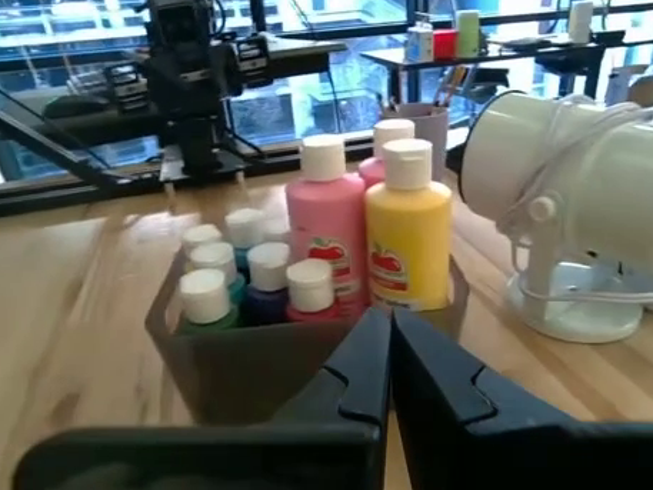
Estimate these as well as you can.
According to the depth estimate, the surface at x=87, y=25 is 3125 mm from the camera.
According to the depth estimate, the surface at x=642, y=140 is 275 mm from the camera.
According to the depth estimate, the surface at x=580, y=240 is 306 mm from the camera.
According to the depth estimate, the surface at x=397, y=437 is 277 mm from the camera.
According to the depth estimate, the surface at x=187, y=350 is 263 mm from the camera.
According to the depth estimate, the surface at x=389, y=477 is 254 mm from the camera.
